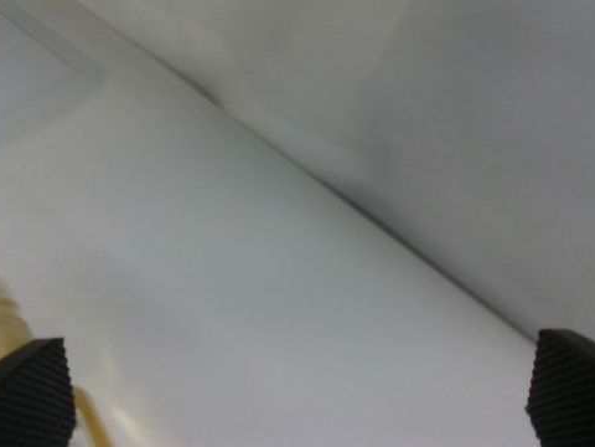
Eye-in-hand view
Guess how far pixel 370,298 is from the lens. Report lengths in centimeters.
approx. 38.3 centimeters
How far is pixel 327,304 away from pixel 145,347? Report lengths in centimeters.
approx. 12.1 centimeters
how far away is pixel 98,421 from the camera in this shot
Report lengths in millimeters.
approx. 280 millimeters
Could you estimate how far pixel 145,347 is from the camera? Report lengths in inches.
approx. 12.2 inches
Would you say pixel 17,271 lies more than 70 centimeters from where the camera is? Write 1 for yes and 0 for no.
0
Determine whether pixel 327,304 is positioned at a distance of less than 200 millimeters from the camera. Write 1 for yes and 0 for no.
0
